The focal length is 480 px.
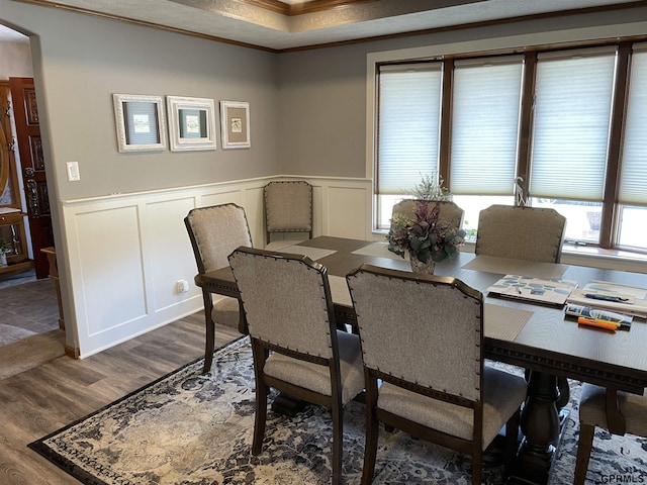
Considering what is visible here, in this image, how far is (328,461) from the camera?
2.22 meters

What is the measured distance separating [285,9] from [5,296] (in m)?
3.81

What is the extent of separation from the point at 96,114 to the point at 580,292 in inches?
123

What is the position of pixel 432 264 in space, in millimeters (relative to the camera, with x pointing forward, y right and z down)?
(2365, 537, 107)

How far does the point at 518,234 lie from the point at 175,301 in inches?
107

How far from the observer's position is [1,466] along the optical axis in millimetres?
2229

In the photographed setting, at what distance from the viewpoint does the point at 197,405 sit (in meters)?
2.71

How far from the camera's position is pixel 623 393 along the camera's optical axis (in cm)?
179

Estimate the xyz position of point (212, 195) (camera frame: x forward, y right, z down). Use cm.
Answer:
(422, -98, -42)

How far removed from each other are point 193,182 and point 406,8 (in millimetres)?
2161

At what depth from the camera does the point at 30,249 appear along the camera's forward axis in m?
5.59

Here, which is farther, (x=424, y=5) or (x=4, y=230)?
(x=4, y=230)

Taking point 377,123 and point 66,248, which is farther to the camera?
point 377,123

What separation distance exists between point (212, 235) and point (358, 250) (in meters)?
0.90

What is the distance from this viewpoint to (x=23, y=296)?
471 centimetres

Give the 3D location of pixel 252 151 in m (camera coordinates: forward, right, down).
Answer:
(4.67, -0.70, -0.89)

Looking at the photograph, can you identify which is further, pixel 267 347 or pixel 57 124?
pixel 57 124

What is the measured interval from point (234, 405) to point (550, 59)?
11.0ft

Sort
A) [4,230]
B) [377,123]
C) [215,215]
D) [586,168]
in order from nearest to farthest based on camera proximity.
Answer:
1. [215,215]
2. [586,168]
3. [377,123]
4. [4,230]

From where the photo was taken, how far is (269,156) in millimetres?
4895

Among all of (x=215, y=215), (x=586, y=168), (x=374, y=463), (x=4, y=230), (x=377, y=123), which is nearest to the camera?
(x=374, y=463)

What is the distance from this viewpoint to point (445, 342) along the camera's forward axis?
5.19 feet

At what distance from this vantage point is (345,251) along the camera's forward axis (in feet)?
9.73
